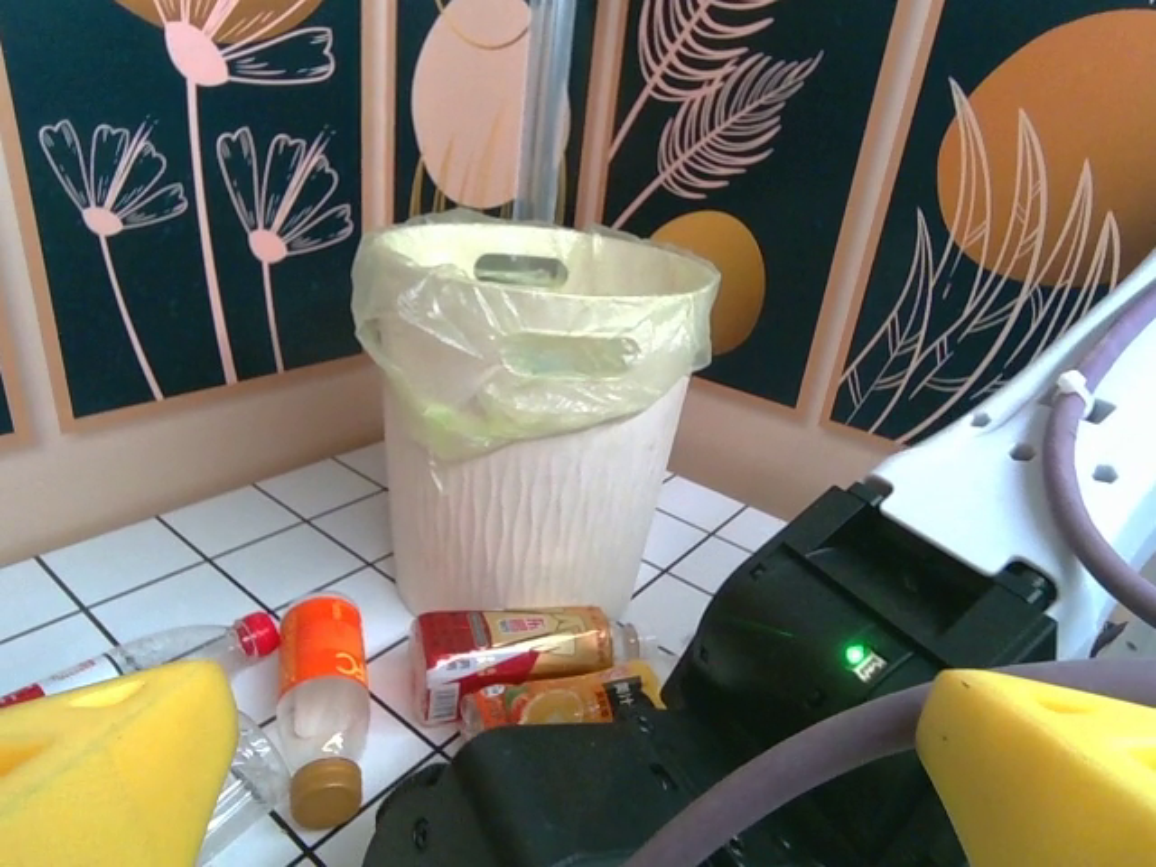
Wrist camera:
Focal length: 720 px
length (the orange-labelled bottle seen at <322, 708>)	15.5cm
the orange-labelled bottle seen at <322, 708> - width	5.5cm
estimated 3D distance, the orange-labelled bottle seen at <322, 708> to the bin seen at <535, 351>	25.9cm
